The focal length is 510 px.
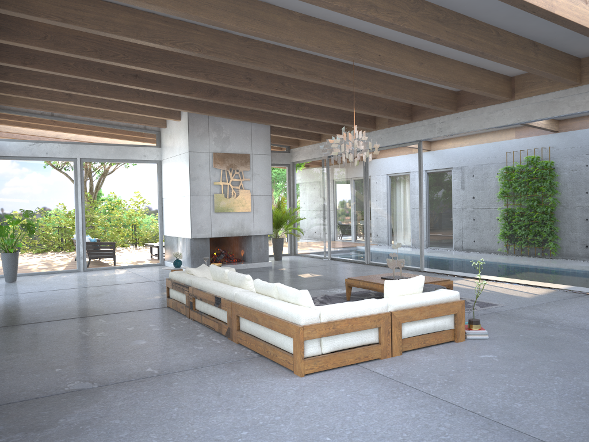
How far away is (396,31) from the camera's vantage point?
6.90 meters

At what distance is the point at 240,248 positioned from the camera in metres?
12.7

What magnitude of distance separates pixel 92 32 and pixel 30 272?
716 centimetres

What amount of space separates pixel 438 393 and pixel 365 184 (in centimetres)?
877

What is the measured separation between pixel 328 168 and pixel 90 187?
5.92m

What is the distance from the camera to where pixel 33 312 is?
23.6ft

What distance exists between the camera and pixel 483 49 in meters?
6.45

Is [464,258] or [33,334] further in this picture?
[464,258]

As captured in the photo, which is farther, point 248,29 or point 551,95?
point 551,95

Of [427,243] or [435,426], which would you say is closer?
[435,426]

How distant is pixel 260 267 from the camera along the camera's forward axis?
12.1 m

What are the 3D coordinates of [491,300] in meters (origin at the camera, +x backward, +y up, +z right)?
(-7.33, -1.14, 2.83)

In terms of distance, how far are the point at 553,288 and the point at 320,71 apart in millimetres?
5103

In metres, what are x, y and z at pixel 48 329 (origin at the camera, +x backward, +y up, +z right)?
(-6.13, -1.30, -2.96)

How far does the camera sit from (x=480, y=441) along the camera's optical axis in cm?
300

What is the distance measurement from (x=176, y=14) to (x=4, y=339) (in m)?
4.11

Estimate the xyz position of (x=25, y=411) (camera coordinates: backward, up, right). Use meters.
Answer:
(-3.61, -1.34, -1.91)

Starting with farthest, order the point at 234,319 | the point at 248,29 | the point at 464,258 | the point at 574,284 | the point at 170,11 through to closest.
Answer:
the point at 464,258 → the point at 574,284 → the point at 248,29 → the point at 170,11 → the point at 234,319

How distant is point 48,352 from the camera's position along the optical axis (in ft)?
16.8

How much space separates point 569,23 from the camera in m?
5.49

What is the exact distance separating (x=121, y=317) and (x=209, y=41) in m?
3.93

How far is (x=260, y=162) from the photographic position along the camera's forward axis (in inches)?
477

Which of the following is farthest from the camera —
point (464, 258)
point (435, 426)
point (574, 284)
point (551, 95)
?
point (464, 258)
